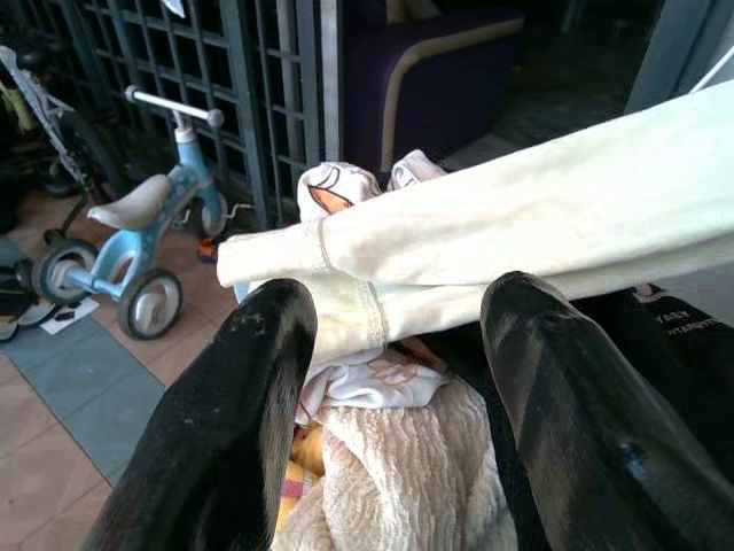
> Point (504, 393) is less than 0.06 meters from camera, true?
No
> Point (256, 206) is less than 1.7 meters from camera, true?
Yes
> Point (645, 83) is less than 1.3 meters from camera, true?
Yes
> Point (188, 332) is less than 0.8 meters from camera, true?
No
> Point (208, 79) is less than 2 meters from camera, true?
Yes
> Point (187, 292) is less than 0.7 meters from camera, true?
No
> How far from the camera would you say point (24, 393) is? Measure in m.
Around 1.009 meters
